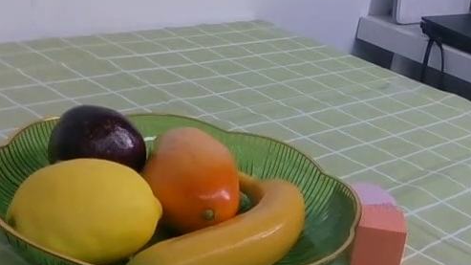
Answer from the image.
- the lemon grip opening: 7.9 centimetres
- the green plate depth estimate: 65.7 centimetres
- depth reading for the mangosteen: 56.3 centimetres
